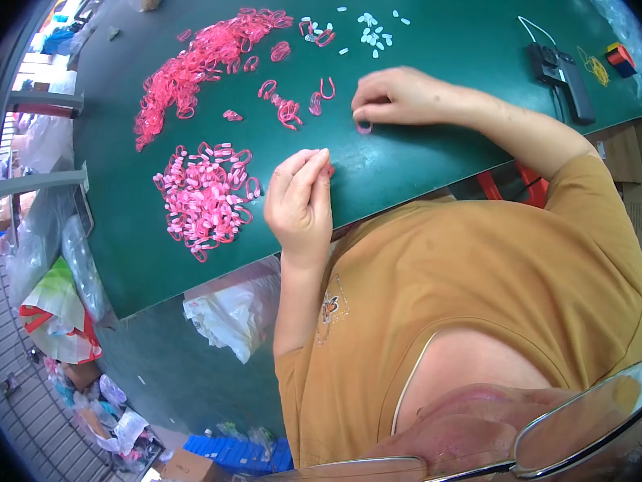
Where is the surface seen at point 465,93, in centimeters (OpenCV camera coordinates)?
(16.3, -17.1, 20.8)

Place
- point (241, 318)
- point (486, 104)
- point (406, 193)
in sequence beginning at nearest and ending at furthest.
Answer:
point (486, 104) → point (406, 193) → point (241, 318)

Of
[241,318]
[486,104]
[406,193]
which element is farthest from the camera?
[241,318]

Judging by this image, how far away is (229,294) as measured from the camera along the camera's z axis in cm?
87.4

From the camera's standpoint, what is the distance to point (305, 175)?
241 mm

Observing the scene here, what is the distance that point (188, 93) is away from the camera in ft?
1.154

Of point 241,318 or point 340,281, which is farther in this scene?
point 241,318

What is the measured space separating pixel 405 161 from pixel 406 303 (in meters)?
0.208

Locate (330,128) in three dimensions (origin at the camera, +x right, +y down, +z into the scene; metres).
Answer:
(0.012, -0.164, 0.335)

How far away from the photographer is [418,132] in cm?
31.6

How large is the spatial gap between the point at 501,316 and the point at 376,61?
0.371 m

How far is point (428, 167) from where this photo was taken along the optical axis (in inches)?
12.59

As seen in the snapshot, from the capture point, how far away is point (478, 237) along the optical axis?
0.205m

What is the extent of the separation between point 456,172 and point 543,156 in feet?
0.460

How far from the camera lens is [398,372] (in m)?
0.172

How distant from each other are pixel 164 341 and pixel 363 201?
2.241 meters

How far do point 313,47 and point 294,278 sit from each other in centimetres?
36.4

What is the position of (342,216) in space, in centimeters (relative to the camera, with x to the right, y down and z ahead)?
(3.2, -3.7, 36.7)

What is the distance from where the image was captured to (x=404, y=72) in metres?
0.222

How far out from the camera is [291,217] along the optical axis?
0.247m

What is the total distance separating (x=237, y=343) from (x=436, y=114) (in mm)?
848

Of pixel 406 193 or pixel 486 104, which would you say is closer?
pixel 486 104
